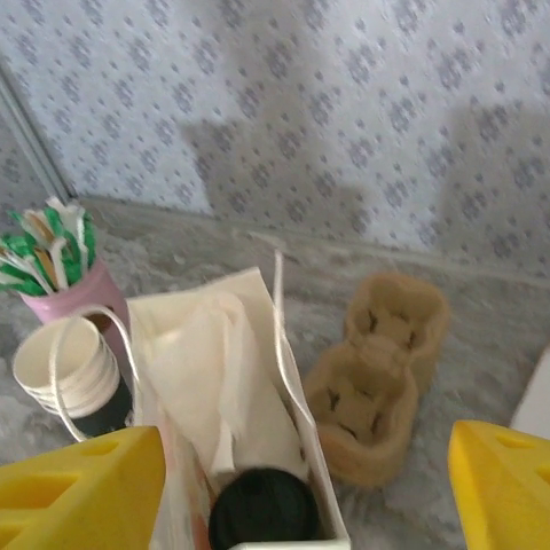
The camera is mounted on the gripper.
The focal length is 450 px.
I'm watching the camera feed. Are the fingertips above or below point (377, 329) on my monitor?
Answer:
The fingertips appear below point (377, 329) in the picture.
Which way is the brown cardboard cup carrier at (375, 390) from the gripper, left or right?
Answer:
I'd say right.
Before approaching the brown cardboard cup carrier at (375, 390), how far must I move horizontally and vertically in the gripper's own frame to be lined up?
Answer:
Move 76 millimetres to the right and 230 millimetres down.
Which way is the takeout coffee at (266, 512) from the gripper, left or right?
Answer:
I'd say left.
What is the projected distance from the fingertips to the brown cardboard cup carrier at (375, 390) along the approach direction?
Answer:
296 millimetres.
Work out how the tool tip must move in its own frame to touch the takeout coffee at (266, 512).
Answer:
In the end effector's own frame, reaching the takeout coffee at (266, 512) takes a move of 28 millimetres to the left, 246 millimetres down and 168 millimetres forward.
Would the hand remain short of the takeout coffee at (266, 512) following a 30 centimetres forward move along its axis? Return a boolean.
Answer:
False
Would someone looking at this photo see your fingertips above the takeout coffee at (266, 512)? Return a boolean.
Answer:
True.
